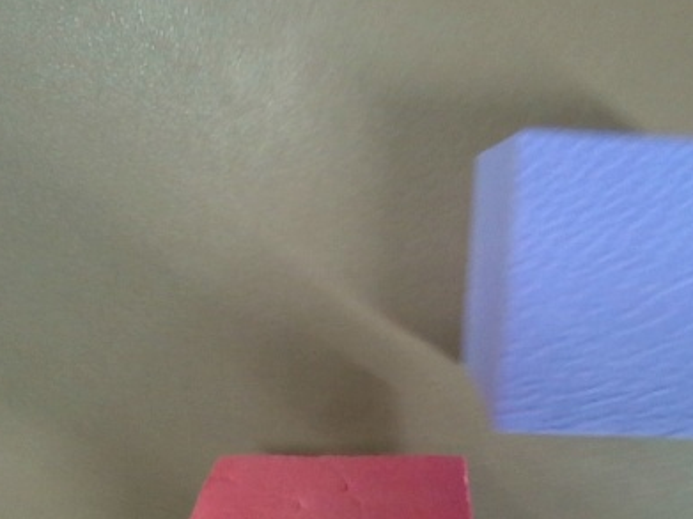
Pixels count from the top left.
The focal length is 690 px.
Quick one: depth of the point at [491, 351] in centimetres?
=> 14.7 cm
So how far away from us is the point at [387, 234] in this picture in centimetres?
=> 19.5 cm
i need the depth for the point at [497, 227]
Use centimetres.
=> 15.3 cm
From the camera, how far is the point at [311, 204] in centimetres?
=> 19.5 cm
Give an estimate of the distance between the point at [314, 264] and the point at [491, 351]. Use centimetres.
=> 6.6 cm
